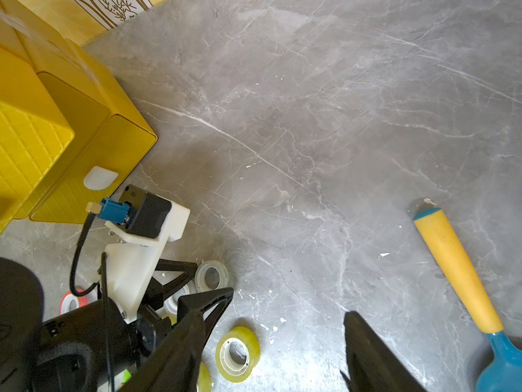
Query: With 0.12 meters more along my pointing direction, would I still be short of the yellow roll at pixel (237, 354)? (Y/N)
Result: N
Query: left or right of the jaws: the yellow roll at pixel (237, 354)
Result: That's left.
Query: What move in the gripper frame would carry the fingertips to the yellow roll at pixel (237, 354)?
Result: You'd move 0.038 meters to the left, 0.182 meters down and 0.091 meters forward.
